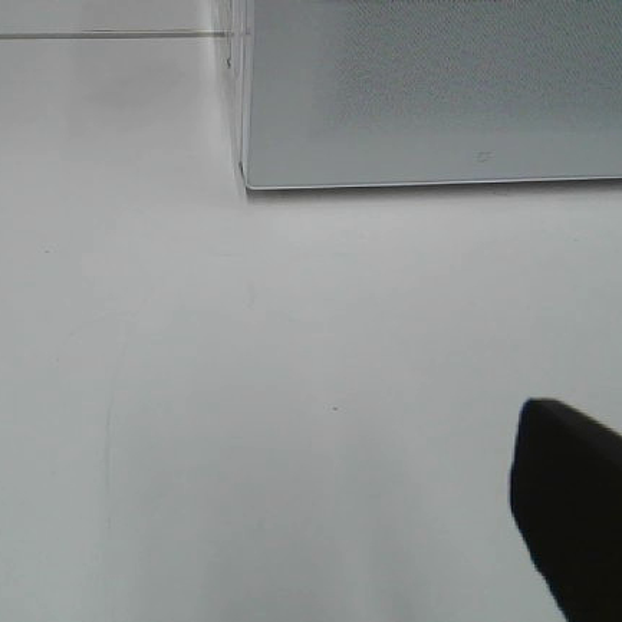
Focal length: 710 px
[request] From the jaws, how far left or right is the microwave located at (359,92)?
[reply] Right: 88 mm
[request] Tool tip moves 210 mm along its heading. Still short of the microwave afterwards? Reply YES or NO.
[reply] YES
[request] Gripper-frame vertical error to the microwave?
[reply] Up: 41 mm
